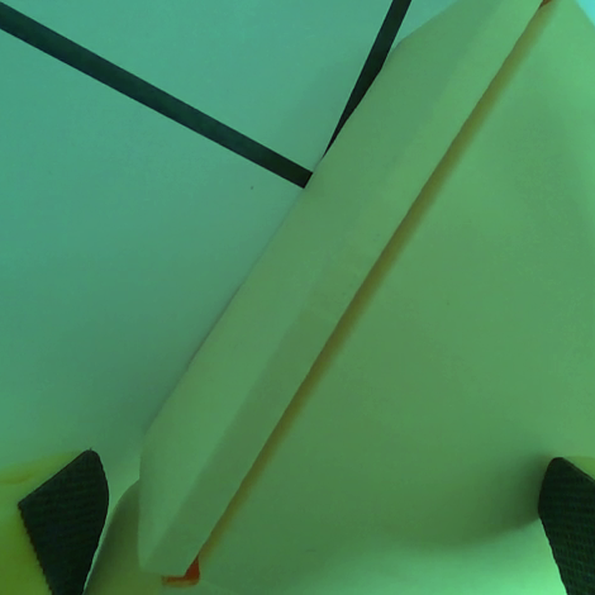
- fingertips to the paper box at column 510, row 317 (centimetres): 4.4
